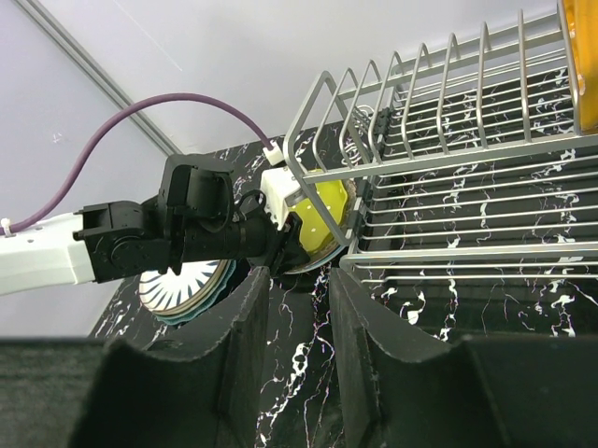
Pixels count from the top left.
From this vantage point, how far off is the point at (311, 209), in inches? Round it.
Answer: 24 inches
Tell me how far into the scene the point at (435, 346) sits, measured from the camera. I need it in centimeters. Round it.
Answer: 7 centimeters
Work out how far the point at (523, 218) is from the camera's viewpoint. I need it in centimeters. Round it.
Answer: 45 centimeters
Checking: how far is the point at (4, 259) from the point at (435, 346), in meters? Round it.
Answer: 0.38 meters
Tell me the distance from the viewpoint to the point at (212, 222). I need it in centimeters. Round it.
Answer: 40 centimeters
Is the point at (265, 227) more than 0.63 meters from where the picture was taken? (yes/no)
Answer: no
